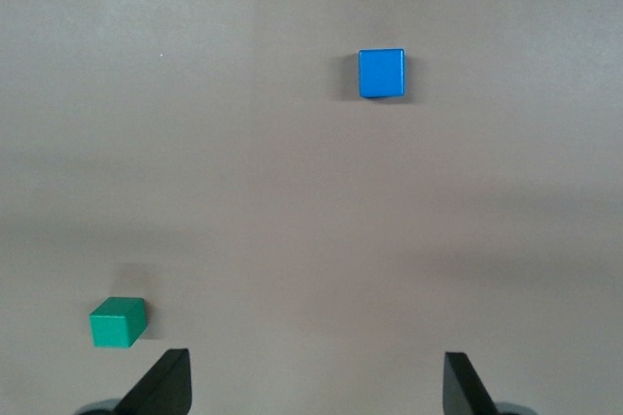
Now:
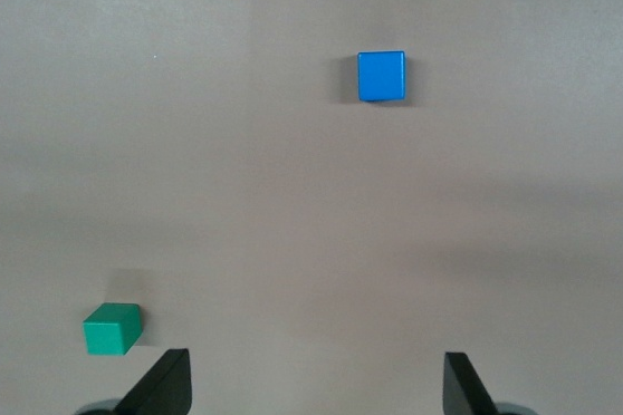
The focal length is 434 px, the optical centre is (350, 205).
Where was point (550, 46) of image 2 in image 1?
[546, 44]
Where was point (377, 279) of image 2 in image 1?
[378, 273]
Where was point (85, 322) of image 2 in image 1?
[92, 315]
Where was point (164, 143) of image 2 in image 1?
[170, 139]
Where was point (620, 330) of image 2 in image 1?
[617, 324]
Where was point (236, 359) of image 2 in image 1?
[239, 353]
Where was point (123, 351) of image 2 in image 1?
[128, 344]
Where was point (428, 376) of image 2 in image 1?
[428, 370]
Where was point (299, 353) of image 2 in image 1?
[301, 346]
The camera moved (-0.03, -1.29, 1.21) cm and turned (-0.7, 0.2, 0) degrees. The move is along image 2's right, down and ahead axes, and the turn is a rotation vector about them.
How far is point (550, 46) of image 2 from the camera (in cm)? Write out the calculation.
Match in image 1: (546, 44)
Lens distortion: small
Corrected for the turn = (546, 44) rotated by (0.7, -0.2, 0) degrees = (545, 38)
Shift in y = 38 − 46 = -8 px, too small to triangulate
Estimated depth ≈ 49.3 cm
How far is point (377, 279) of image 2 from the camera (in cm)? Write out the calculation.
Match in image 1: (378, 273)
Lens distortion: small
Corrected for the turn = (378, 273) rotated by (0.7, -0.2, 0) degrees = (376, 268)
Shift in y = 268 − 279 = -11 px
Pixels from centre = 268 − 205 = 63 px
Depth = (focal length × move down − pixels from centre × move ahead) ÷ shift = (434 × (-1.29) − 63 × 1.21) ÷ (-11) = (-559.86 − 76.23) ÷ (-11) = -636.09 ÷ (-11) = 57.8 cm
